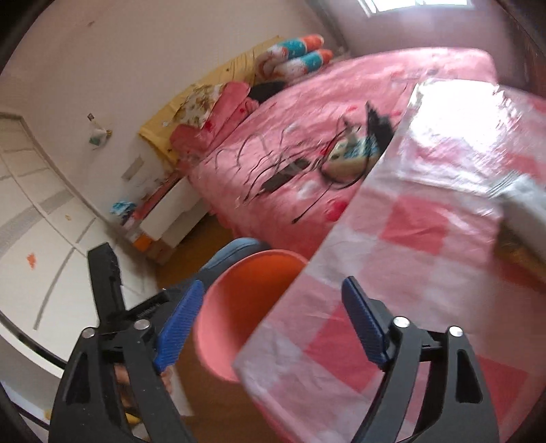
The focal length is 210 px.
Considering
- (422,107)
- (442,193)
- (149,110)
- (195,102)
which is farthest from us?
(149,110)

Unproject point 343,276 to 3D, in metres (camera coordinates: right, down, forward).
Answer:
(0.056, 0.042, 0.164)

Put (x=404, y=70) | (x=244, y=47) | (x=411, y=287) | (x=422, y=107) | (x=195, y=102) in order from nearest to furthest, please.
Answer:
(x=411, y=287) < (x=422, y=107) < (x=404, y=70) < (x=195, y=102) < (x=244, y=47)

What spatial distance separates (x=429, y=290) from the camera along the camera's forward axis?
0.374 ft

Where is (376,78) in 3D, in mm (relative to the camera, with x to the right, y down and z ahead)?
(462, -666, 695)

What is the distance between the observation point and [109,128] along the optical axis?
1.322 metres

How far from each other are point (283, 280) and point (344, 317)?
229 millimetres

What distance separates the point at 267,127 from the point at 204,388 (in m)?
1.430

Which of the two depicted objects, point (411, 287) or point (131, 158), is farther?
point (131, 158)

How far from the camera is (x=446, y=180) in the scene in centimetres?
15.5

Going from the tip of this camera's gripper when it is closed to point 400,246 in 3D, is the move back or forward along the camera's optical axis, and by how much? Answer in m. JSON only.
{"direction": "forward", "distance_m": 0.021}

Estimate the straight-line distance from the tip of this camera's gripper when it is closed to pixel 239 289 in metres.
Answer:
0.262

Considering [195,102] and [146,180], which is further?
[146,180]

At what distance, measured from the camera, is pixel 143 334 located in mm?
61

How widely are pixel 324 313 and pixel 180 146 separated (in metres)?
1.687

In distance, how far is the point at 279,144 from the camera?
72.9 centimetres

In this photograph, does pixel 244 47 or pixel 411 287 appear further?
pixel 244 47

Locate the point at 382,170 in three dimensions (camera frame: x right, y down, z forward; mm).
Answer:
(125, -64, 215)

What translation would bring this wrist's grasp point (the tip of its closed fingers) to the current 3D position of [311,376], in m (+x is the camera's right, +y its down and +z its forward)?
(0.025, 0.072, -0.007)

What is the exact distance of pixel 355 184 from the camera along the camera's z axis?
0.359m

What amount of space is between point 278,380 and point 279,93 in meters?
1.865

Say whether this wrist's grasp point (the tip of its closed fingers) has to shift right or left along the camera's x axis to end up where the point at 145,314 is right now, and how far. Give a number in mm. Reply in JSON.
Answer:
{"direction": "left", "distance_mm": 123}

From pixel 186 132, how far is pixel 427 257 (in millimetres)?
1626

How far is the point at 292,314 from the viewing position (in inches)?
6.53

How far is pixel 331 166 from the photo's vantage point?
0.416 metres

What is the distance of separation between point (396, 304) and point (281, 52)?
202.0 cm

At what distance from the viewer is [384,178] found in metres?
0.206
